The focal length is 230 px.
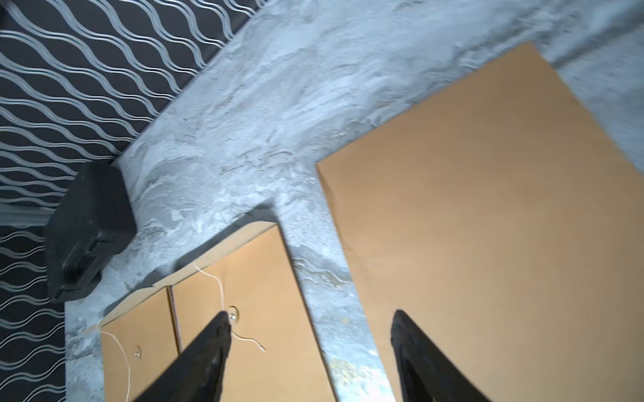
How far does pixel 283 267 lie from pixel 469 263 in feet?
0.672

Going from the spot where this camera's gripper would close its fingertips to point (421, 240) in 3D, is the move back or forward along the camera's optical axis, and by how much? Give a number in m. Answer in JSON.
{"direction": "forward", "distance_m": 0.136}

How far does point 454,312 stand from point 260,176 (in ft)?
0.918

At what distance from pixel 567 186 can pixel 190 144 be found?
51.1 centimetres

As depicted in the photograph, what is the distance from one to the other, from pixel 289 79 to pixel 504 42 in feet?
0.841

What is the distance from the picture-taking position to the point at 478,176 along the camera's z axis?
8.53 inches

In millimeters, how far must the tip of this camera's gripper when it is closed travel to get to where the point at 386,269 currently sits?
167

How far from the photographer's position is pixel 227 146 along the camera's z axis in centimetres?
38.2

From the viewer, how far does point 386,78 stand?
0.274m

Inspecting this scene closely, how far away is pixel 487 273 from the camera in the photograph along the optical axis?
0.667 feet

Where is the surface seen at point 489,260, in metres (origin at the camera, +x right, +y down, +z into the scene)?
(0.161, 0.054, 0.204)

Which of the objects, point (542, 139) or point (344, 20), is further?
point (344, 20)

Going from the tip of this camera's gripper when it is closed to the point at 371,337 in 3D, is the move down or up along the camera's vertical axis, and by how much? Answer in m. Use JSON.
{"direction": "down", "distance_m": 0.090}

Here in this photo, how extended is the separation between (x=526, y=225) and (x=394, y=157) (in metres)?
0.128

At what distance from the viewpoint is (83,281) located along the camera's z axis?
1.539ft

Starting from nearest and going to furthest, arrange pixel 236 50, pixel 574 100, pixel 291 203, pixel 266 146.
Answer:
pixel 574 100 < pixel 291 203 < pixel 266 146 < pixel 236 50

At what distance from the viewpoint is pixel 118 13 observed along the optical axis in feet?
1.188

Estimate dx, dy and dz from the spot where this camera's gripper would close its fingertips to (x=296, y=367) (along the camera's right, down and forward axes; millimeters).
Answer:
(-19, 141, 176)

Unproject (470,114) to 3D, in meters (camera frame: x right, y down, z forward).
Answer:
(0.160, -0.077, 0.227)

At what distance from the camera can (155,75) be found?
454 mm

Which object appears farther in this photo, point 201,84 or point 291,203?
point 201,84

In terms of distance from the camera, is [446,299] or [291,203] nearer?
[446,299]

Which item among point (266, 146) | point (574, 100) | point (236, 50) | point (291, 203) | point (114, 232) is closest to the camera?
point (574, 100)

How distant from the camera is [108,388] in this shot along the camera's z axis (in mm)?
433

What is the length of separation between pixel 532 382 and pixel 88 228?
655 mm

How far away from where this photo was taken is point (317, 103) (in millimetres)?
313

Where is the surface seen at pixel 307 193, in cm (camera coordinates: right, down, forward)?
(-0.6, -0.4, 30.0)
